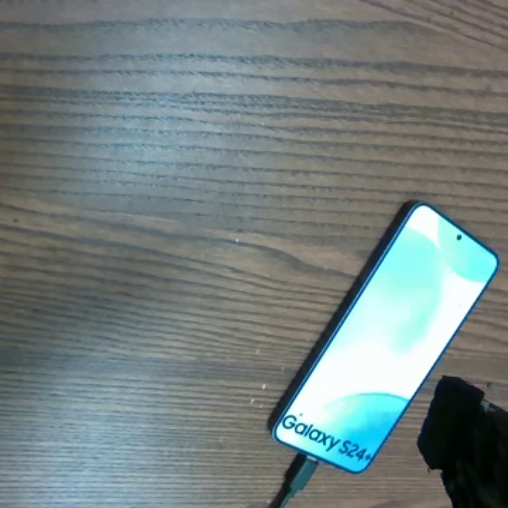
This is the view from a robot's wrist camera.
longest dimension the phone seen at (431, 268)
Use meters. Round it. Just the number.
0.16

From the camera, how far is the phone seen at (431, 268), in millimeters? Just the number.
256

